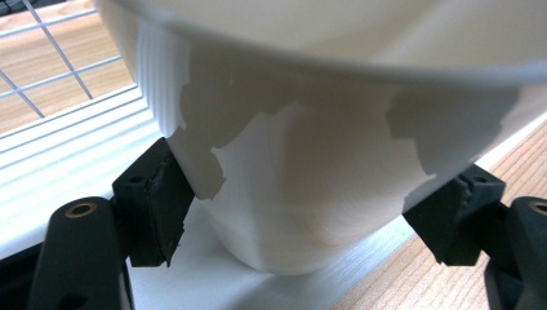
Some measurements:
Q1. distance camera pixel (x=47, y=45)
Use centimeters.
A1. 20.0

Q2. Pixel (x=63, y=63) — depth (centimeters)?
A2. 19.1

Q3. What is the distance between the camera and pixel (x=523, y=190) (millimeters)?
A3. 159

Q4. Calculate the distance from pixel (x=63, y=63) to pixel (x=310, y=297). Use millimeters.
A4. 214

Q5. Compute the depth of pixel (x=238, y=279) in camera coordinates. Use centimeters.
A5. 11.3

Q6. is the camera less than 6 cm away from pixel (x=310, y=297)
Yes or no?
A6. No

